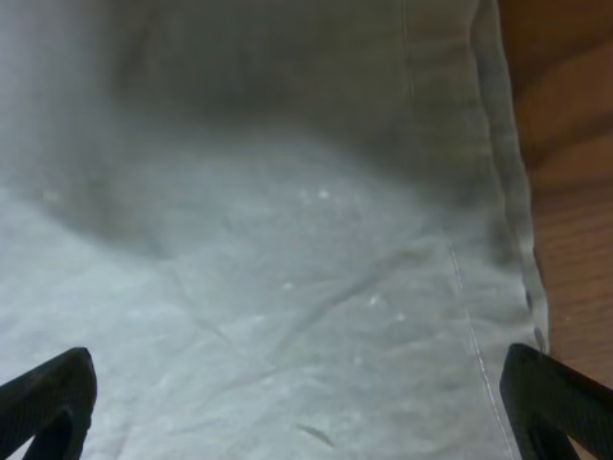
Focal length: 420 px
> Report the depth difference of the point at <561, 360> with respect to the point at <611, 145>. Measure in millimeters. Format: JSON
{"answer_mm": 27}
> Estimate depth: the point at <188, 205>. Measure in millimeters. Format: JSON
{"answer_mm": 124}
> Can you tell how far the point at <77, 371> is from the camera (millimeters)? Format: JSON
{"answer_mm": 88}
> If I'm looking through this camera, how far away is the point at <553, 175> (millimeters)? Format: JSON
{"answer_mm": 123}
> camera to the point at <386, 317> distance pls
Measure in millimeters. Format: JSON
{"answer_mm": 139}
> Between the point at <188, 205> and the point at <553, 175>, how far is it (millimeters)? Format: JSON
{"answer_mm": 108}
> How far away does the point at <595, 21> sit from the point where this was shot (millimeters)? Format: JSON
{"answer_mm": 108}
> I need the actual distance from the point at <611, 145> to the point at <595, 21>, not the on-screen one. Measure in millimeters. Format: JSON
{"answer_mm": 34}
